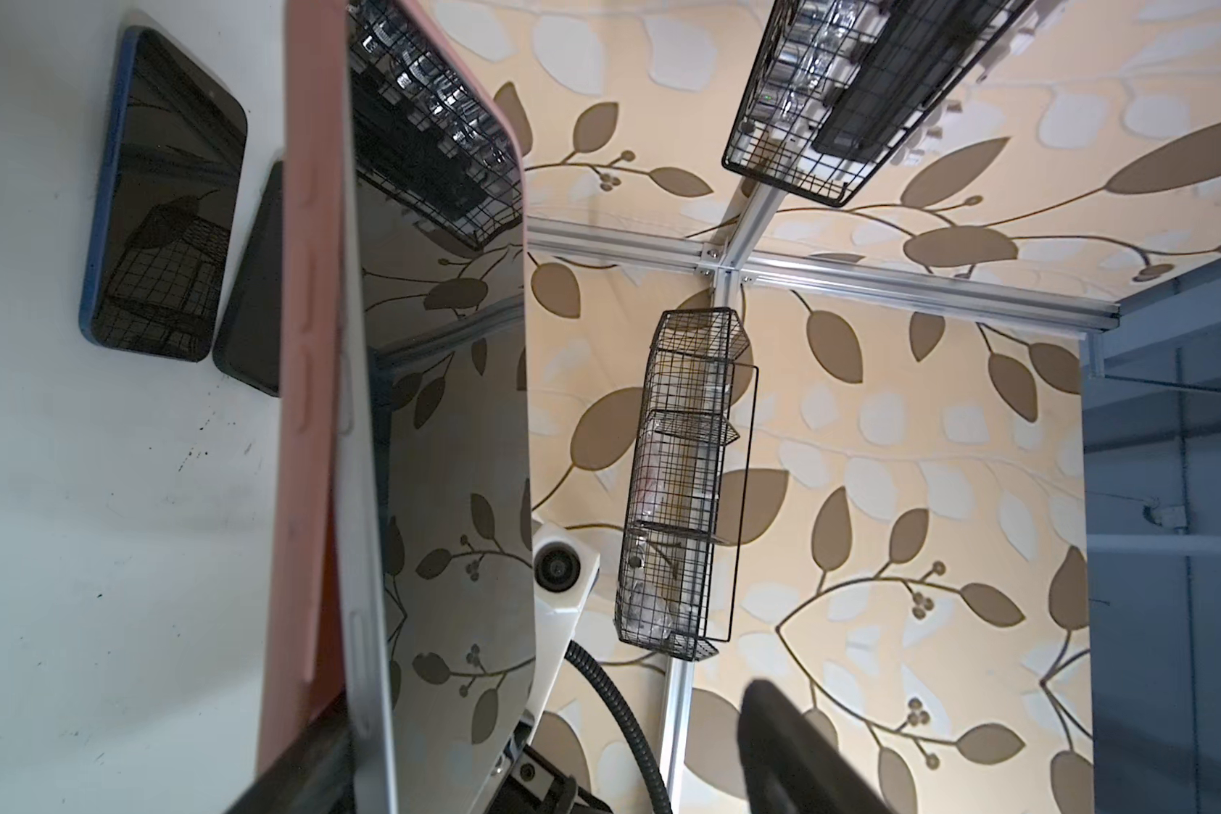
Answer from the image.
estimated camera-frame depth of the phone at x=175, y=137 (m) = 0.258
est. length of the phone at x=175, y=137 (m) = 0.149
